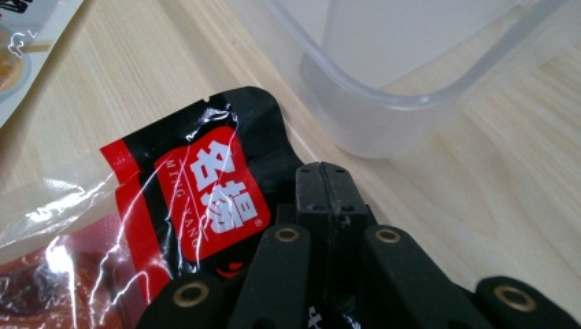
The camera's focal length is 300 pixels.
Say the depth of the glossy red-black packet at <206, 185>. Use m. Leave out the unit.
0.107
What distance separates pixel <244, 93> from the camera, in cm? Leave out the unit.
12.4
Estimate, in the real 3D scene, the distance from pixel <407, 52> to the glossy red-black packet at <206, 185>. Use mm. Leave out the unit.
110
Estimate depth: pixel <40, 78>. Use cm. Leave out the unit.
14.1
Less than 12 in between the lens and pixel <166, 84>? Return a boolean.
True
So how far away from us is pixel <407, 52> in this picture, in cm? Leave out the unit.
14.0
